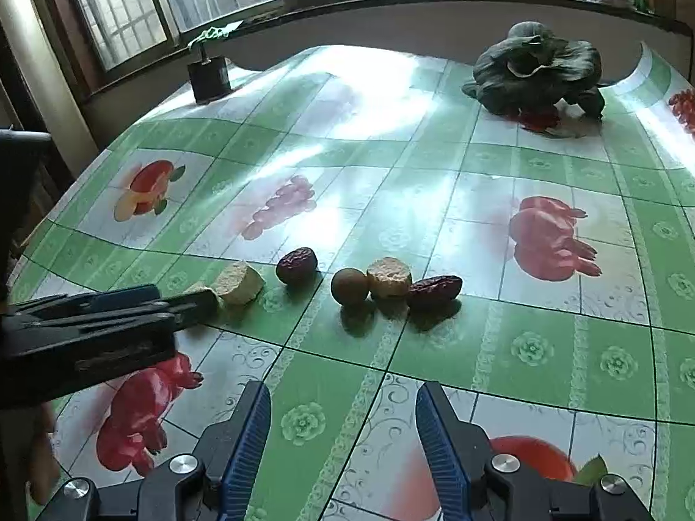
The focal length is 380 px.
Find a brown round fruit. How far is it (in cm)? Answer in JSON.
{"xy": [349, 285], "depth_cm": 20.9}
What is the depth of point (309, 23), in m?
1.053
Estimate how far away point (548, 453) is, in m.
0.137
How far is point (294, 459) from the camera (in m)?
0.164
